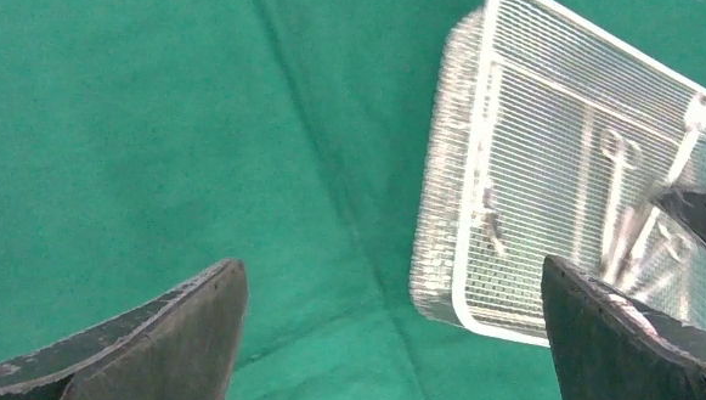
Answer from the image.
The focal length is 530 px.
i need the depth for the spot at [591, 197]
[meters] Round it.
0.46 meters
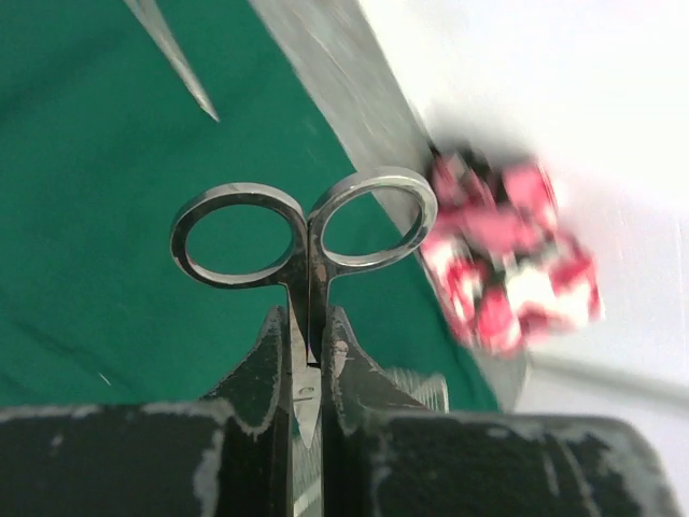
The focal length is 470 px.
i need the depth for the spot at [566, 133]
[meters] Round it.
0.51 meters
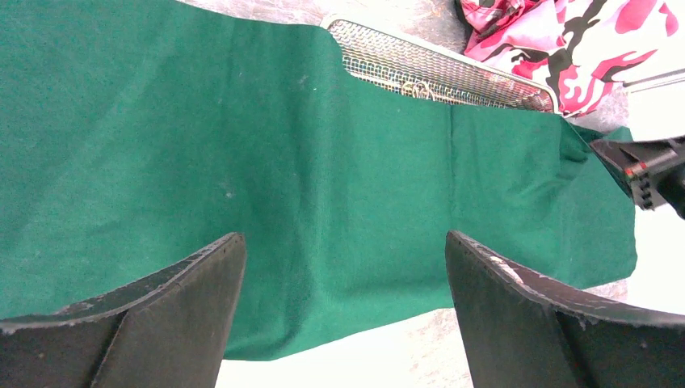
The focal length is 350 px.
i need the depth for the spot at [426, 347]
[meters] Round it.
0.42 meters
